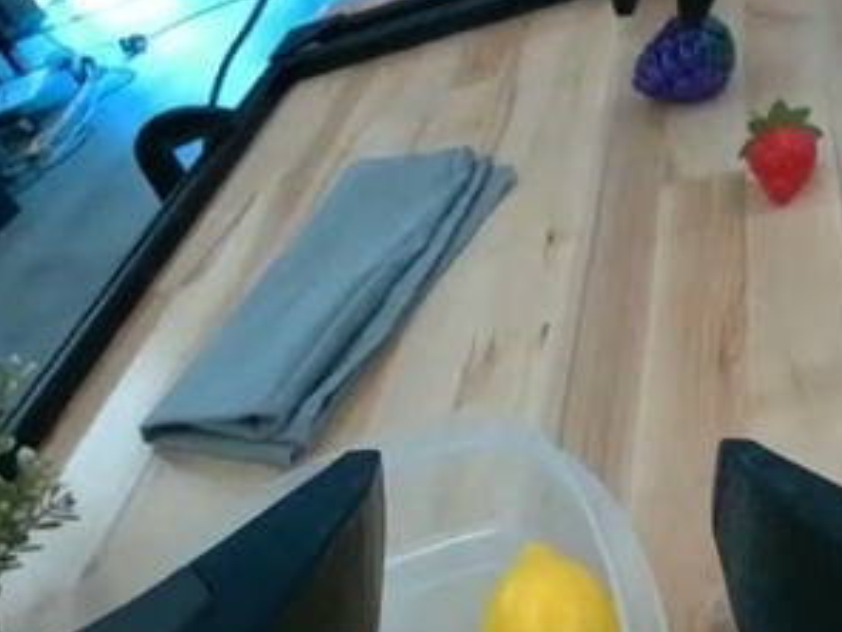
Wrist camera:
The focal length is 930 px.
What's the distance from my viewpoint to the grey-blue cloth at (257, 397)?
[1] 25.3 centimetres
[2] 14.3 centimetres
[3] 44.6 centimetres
3
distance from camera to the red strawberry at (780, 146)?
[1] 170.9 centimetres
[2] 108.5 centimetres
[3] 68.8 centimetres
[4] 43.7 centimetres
4
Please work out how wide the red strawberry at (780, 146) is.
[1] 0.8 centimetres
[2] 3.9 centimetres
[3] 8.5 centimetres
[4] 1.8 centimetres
2
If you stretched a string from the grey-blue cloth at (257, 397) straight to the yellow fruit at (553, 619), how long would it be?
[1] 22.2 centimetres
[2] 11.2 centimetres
1
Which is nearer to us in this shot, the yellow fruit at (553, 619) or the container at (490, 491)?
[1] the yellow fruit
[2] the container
1
